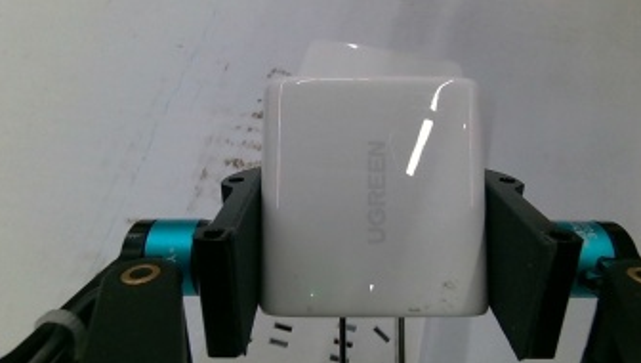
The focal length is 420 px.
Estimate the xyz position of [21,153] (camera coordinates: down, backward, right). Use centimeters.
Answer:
(-1.6, -25.0, -17.8)

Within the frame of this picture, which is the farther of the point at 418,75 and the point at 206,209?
the point at 418,75

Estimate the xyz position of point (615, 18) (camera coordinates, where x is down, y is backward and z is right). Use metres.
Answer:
(-0.107, -0.269, 0.194)

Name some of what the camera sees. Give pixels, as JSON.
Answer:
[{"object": "glossy white cube-shaped wall charger", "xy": [374, 195]}]

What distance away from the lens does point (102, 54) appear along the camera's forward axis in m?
0.282

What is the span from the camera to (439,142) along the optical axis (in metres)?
0.077

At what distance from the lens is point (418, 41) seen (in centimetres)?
27.0

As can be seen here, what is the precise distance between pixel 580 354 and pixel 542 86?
15.2 centimetres

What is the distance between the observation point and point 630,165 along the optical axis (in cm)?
22.1

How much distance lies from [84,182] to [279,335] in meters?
0.151

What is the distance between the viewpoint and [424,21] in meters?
0.277

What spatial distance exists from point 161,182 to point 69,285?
0.227ft

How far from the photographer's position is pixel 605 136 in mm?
230

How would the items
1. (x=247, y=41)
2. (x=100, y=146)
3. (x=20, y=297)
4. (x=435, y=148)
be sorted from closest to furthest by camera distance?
1. (x=435, y=148)
2. (x=20, y=297)
3. (x=100, y=146)
4. (x=247, y=41)

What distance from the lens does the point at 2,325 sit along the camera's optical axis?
0.205m

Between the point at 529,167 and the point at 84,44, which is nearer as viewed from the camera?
the point at 529,167

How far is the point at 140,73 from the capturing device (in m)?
0.272

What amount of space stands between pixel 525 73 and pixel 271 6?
173 mm
